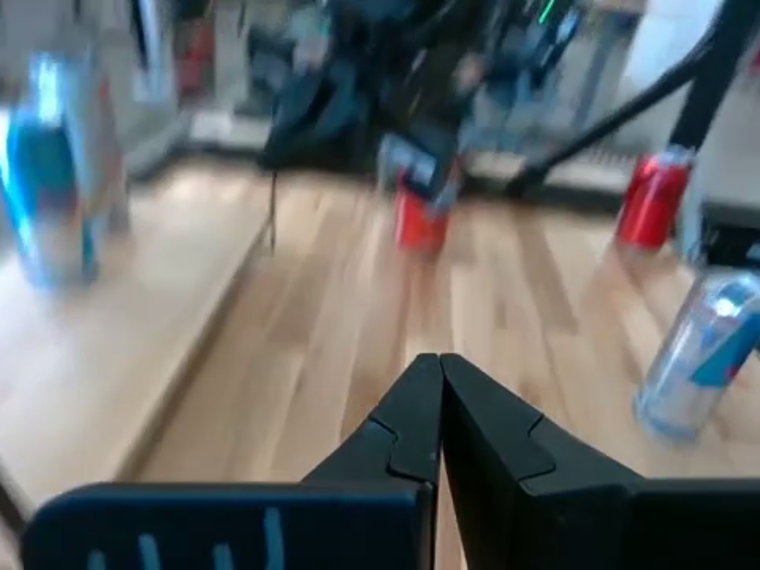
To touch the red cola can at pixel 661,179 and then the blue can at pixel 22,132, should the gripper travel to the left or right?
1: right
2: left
2
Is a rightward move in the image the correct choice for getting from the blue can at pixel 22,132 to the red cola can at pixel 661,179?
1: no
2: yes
2
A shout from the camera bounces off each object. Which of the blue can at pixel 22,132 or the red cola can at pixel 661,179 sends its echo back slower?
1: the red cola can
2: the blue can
1
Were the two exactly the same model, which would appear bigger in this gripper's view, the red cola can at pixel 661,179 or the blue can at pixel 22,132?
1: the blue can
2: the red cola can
1
